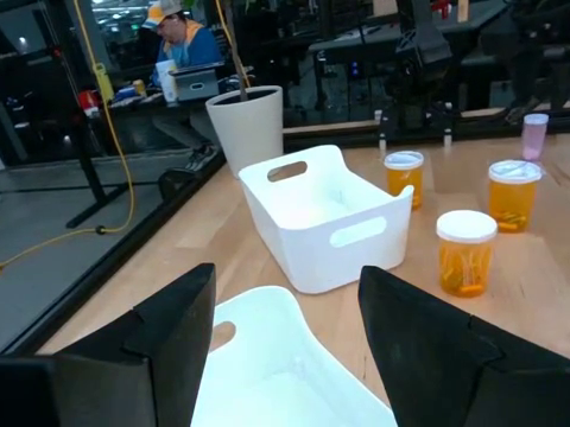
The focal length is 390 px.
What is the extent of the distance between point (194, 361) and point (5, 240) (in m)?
3.308

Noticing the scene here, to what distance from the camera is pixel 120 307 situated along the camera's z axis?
40.7 centimetres

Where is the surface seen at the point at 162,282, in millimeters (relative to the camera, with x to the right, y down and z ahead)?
(-144, 81, 438)

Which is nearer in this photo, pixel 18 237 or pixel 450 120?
pixel 450 120

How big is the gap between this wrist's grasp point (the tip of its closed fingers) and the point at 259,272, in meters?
0.325

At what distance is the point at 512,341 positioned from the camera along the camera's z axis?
6.7cm

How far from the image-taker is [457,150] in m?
0.656

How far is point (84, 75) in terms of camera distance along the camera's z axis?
248.6 centimetres

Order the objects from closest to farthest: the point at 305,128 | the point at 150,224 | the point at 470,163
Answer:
the point at 150,224, the point at 470,163, the point at 305,128

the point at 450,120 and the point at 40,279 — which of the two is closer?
the point at 450,120

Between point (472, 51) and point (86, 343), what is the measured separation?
1.211 m

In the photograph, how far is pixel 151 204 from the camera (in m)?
2.780

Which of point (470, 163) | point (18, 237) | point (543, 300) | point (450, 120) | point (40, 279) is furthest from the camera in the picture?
point (18, 237)

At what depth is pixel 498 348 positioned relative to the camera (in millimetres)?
64

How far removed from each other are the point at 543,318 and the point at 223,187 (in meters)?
0.486

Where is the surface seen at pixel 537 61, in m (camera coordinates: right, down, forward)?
(0.314, -0.191, 0.504)

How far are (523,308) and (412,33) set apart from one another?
1.549ft

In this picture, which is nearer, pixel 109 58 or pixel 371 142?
pixel 371 142

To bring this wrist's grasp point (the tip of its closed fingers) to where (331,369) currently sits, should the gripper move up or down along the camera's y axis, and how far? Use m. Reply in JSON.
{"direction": "down", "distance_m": 0.076}

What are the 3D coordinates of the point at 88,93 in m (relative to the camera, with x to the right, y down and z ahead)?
(-1.255, -0.770, 2.355)

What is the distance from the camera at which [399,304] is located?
0.273 feet

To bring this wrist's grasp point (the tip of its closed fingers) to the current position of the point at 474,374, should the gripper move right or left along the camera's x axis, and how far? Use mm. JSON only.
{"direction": "right", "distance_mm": 27}

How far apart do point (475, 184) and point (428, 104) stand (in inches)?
8.25

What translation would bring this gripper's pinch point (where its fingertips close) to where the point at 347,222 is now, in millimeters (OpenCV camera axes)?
(53, -12, 240)

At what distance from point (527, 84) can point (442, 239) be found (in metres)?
0.340

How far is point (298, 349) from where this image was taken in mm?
267

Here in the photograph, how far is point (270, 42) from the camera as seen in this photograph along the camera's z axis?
9.729 feet
